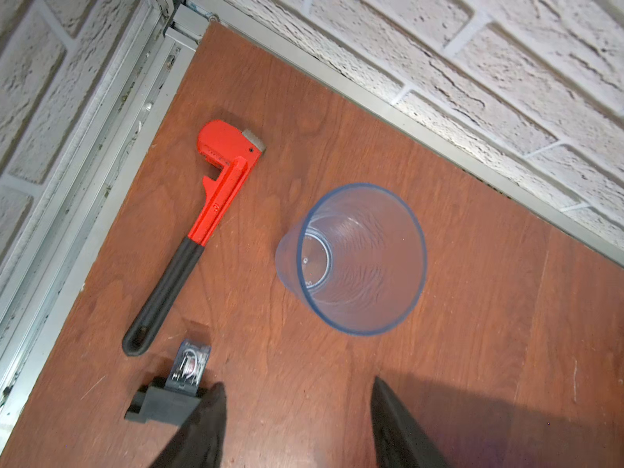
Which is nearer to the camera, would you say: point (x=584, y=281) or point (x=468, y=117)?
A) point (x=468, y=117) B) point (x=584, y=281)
A
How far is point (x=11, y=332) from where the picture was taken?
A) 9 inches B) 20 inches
A
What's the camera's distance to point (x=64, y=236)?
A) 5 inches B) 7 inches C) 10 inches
C
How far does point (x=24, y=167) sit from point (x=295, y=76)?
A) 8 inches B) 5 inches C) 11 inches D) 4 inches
C
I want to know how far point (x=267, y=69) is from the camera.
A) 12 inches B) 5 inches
A
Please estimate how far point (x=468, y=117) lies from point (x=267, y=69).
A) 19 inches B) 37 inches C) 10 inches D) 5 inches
C
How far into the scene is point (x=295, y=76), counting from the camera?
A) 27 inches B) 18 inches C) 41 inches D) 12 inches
D
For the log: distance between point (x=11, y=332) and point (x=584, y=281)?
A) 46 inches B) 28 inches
B
